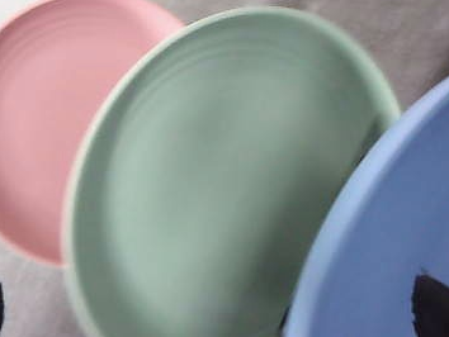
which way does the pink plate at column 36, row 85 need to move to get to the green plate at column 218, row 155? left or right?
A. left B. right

B

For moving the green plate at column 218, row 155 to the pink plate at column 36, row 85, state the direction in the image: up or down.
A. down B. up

B

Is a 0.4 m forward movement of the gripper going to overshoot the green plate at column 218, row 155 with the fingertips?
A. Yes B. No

A

